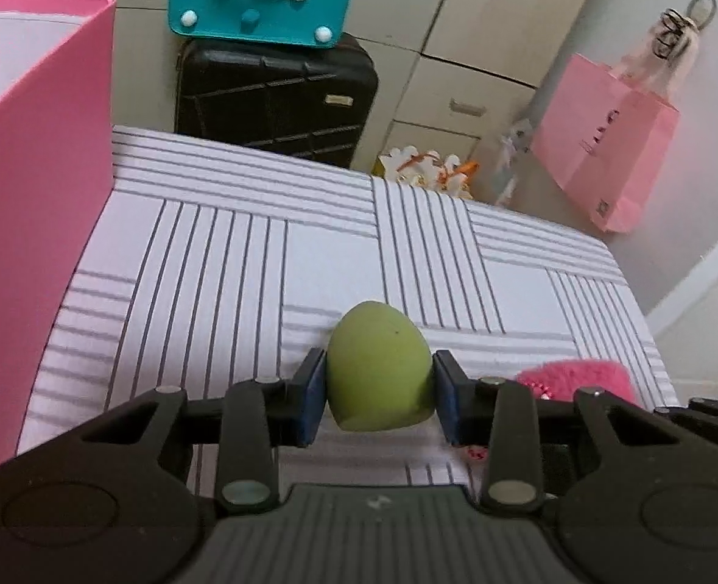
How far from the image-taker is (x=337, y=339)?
0.507 ft

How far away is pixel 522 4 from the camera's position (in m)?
0.824

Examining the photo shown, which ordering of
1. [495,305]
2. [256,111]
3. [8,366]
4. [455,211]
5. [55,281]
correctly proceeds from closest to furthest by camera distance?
[8,366], [55,281], [495,305], [455,211], [256,111]

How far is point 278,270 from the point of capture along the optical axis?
22.9 centimetres

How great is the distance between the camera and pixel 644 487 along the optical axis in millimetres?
54

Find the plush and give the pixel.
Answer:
[575,375]

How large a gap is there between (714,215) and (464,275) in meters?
0.587

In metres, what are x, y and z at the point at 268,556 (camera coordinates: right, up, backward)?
(-0.011, -0.032, -0.048)

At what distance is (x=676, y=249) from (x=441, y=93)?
0.645m

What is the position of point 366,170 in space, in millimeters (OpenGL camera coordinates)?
(18, 312, -1152)

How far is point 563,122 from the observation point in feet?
2.701

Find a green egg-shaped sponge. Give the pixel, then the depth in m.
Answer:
(380, 363), 0.140 m

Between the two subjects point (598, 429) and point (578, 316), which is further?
point (578, 316)

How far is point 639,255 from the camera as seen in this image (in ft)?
2.353

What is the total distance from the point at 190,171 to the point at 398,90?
2.777 feet

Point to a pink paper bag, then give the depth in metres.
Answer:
(606, 147), 0.721 metres

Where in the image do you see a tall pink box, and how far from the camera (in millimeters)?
[6, 220], 110 millimeters

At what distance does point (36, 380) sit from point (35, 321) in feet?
0.085

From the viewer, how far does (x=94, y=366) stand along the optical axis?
0.166 meters

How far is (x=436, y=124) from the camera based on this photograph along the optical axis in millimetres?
1073

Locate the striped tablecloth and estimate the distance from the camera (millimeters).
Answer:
(249, 256), 229 millimeters

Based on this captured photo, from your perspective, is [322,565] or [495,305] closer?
[322,565]
